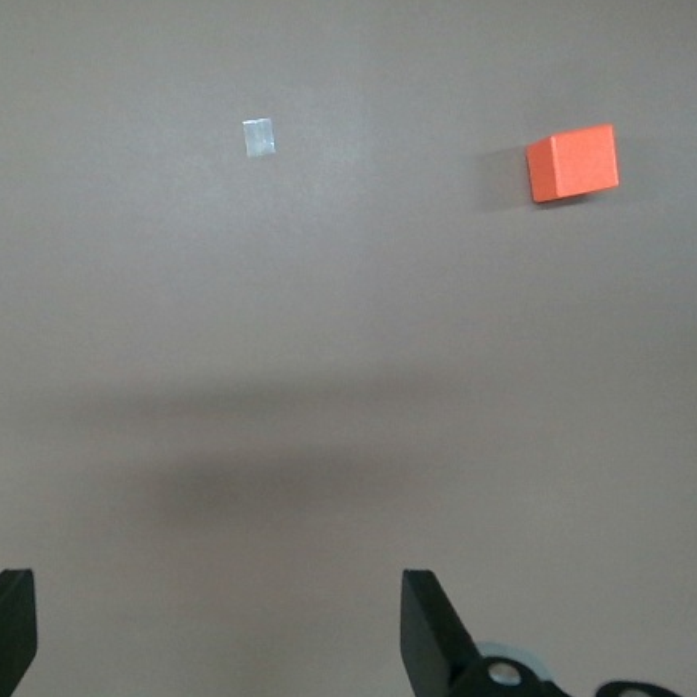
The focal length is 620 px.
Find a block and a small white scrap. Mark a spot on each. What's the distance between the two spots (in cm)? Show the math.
Block: pixel (572, 164), depth ≈ 49.0 cm
Small white scrap: pixel (260, 141), depth ≈ 52.7 cm
Offset across the image ≈ 25.0 cm
Depth offset = 52.7 − 49.0 = 3.7 cm
Distance = √(offset across the image² + depth offset²) = √(25.0² + 3.7²) = 25.3 cm
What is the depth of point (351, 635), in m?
0.595
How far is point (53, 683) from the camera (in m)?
0.602
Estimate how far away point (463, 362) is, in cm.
55.6
